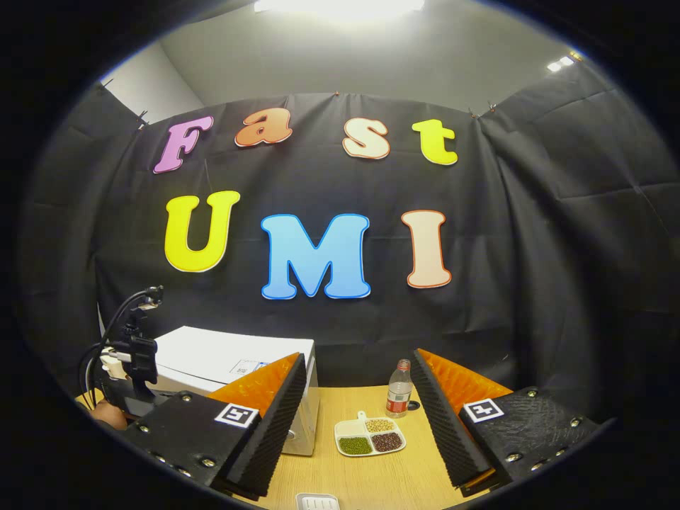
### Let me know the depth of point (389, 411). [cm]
46.0 cm

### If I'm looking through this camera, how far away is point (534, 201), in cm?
57.1 cm

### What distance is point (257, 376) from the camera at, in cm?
10.9 cm

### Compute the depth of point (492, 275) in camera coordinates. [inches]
27.3 in

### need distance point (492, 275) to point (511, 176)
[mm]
461 mm

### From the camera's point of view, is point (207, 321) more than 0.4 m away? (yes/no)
yes

